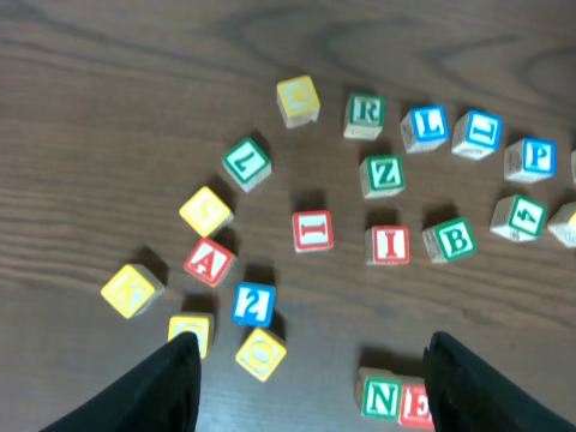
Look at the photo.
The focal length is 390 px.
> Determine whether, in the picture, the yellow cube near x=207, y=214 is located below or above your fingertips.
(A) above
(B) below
(A)
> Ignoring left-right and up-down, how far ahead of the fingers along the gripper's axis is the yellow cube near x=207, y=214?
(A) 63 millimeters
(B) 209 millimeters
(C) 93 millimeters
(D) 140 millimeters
(B)
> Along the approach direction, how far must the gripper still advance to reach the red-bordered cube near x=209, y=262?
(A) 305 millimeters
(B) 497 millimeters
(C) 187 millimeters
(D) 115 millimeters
(C)
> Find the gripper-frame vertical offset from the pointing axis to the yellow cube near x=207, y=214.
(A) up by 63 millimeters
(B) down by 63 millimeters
(B)
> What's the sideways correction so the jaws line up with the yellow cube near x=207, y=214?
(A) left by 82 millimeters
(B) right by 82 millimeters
(A)
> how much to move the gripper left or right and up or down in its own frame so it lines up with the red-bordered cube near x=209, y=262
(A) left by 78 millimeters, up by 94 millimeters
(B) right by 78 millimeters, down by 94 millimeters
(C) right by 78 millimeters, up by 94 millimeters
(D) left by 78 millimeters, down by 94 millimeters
(D)
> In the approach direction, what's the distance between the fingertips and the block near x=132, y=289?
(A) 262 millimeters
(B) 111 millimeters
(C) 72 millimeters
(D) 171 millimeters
(D)
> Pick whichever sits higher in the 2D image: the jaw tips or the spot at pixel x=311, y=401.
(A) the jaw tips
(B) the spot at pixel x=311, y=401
(A)
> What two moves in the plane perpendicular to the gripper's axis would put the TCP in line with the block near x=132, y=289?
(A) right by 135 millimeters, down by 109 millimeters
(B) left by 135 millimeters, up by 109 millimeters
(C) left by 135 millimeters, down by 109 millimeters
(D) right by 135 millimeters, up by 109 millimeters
(C)
